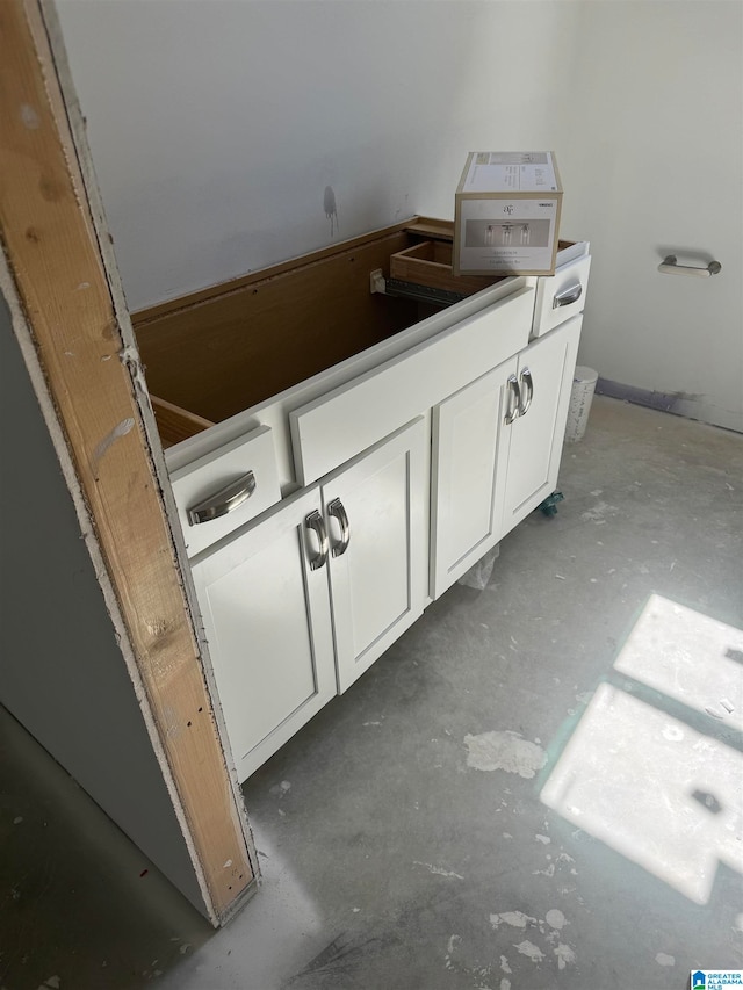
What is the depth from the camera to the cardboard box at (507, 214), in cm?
148.1
